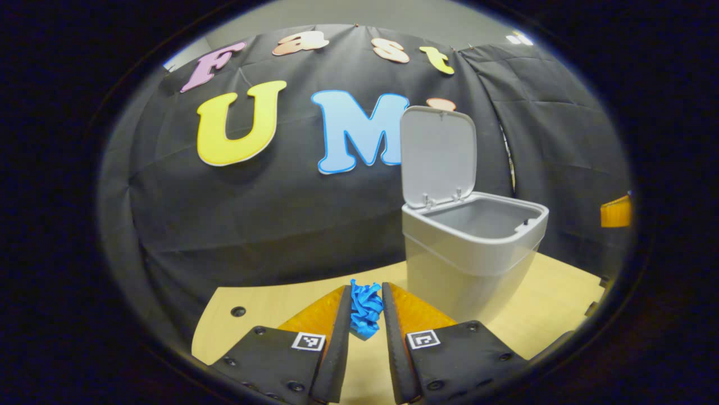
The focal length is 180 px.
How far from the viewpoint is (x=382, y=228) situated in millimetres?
632

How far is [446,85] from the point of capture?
604mm

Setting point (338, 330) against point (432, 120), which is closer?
point (338, 330)

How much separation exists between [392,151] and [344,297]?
0.566m

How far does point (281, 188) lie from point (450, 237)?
0.471 m

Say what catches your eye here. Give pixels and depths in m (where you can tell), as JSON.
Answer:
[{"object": "blue crumpled paper", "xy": [365, 309], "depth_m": 0.118}, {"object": "table", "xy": [264, 306], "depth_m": 0.389}, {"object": "bin", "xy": [472, 248]}]

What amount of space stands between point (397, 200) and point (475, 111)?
2.420ft

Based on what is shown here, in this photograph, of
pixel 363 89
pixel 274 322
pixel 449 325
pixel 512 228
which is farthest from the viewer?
pixel 363 89

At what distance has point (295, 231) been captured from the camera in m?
0.537

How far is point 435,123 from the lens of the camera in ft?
0.970

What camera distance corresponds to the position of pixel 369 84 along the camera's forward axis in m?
0.506

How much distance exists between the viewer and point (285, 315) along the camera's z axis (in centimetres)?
36.3

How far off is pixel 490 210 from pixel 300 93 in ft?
2.169

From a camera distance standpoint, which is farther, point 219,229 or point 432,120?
point 219,229

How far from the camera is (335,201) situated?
0.558m

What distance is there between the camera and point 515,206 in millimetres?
264

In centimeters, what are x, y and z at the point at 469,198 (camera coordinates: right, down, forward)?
(26.3, -2.5, 37.6)

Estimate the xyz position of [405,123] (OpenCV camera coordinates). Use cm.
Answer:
(7.9, -17.0, 28.1)
